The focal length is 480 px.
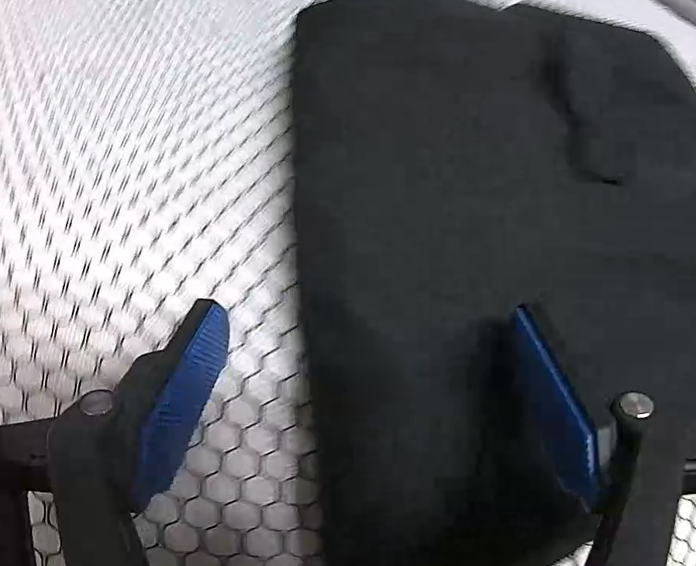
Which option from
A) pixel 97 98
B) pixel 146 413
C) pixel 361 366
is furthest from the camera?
pixel 97 98

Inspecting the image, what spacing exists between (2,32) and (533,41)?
29.9 cm

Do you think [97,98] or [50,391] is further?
[97,98]

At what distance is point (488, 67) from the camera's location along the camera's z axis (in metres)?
0.196

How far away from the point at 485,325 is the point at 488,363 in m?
0.012

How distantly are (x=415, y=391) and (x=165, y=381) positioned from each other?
0.068 metres

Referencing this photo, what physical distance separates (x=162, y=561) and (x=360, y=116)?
17.4 centimetres

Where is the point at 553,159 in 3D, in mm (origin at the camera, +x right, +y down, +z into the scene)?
(85, -49, 180)

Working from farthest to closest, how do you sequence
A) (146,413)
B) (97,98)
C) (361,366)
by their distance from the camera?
(97,98)
(361,366)
(146,413)

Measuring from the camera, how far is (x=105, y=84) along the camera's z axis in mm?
198

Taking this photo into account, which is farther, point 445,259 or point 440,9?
point 440,9

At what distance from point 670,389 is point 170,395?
157 millimetres

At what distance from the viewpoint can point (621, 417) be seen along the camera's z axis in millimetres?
72

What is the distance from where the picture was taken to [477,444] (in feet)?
0.407

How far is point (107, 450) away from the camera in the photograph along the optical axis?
0.069 m

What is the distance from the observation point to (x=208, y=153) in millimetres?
197

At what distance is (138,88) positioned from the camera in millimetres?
202

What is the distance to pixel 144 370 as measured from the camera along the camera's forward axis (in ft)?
0.298

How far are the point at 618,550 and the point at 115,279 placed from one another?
167 mm

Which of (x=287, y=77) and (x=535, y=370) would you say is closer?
(x=535, y=370)

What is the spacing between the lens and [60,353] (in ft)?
0.467

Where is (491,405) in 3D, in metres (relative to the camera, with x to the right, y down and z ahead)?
(0.040, 0.036, 0.129)

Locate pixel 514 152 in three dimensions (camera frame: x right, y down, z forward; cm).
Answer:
(6.7, -5.1, 17.7)
